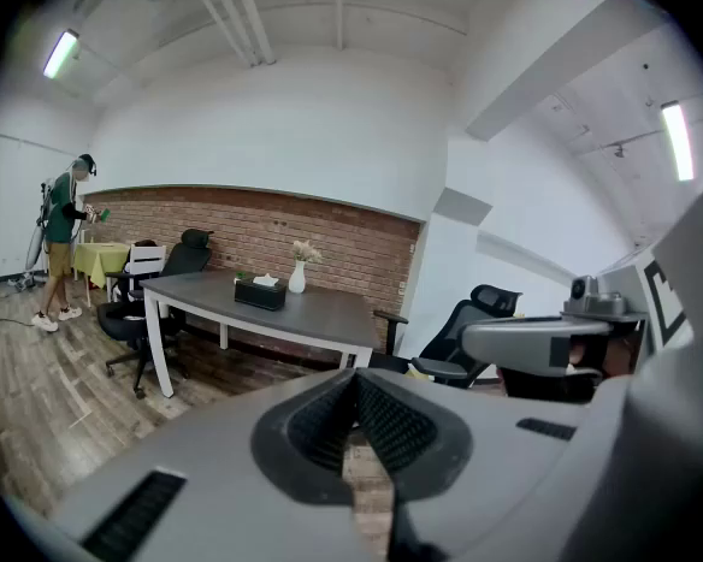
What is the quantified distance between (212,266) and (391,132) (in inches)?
74.10

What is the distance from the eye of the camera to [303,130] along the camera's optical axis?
3.775 ft

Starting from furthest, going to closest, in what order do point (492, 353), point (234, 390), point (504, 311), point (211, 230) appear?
point (211, 230) → point (234, 390) → point (504, 311) → point (492, 353)

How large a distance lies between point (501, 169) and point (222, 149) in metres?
2.397

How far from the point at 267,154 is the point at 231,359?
171.2 cm

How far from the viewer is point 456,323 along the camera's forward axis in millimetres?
1111

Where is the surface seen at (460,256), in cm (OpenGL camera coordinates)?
(81.4, 18.1, -123.4)

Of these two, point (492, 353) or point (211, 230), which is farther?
point (211, 230)

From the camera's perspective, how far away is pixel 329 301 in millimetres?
1087

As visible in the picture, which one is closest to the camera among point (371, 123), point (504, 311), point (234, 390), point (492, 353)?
point (492, 353)

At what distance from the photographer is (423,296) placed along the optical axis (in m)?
1.275

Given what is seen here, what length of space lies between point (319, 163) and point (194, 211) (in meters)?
1.260

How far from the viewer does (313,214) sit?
1376mm

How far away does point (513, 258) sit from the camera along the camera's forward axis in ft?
4.654

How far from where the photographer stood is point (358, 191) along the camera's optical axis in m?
1.236

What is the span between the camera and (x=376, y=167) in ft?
3.979

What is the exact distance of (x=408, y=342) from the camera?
4.336ft

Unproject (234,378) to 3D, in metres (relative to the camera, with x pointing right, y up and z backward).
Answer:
(-0.892, -0.742, -1.141)

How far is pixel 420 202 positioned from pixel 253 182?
128.6 centimetres

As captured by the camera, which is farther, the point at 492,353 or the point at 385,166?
the point at 385,166

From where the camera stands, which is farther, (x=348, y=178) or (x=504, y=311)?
(x=348, y=178)

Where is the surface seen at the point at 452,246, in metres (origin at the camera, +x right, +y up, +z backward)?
(0.740, 0.259, -1.227)

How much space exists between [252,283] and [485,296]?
1.308m
